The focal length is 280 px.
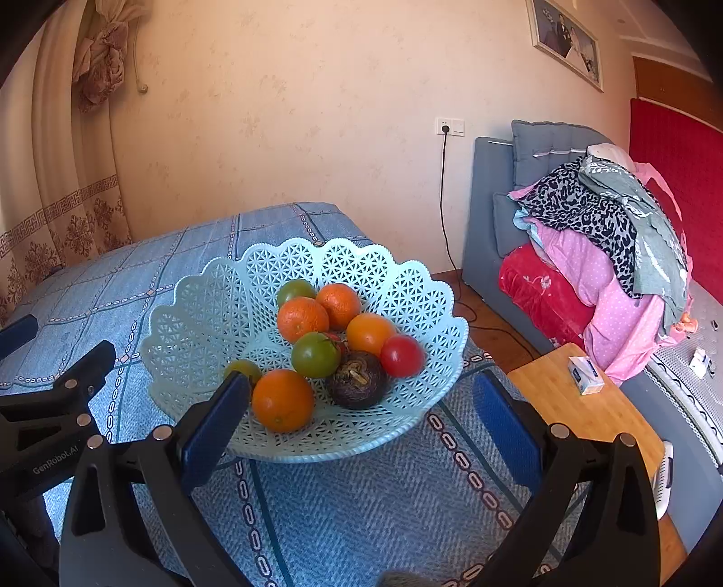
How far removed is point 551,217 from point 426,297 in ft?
3.870

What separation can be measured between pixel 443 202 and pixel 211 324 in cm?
138.1

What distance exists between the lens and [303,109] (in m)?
0.927

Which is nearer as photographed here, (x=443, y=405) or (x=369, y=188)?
(x=443, y=405)

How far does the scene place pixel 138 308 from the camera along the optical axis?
27.6cm

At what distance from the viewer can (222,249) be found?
1.257 ft

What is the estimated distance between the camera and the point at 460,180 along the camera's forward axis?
1.313m

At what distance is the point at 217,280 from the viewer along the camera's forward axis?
22.2 centimetres

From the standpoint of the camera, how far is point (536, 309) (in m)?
1.056

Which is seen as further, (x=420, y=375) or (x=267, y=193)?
(x=267, y=193)

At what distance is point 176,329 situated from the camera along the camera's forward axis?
0.167 m

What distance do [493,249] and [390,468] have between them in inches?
55.29

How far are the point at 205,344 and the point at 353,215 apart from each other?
45.20 inches

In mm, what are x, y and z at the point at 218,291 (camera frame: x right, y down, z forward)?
(-122, -4, 221)

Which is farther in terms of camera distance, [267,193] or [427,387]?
[267,193]

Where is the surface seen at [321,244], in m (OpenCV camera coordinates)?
(-0.051, -0.072, 0.377)

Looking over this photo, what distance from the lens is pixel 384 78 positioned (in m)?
0.935

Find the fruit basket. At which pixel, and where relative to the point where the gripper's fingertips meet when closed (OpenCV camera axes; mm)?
(199, 316), offset (-128, -21, 66)

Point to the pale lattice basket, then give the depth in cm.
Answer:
(407,289), 23.0 cm
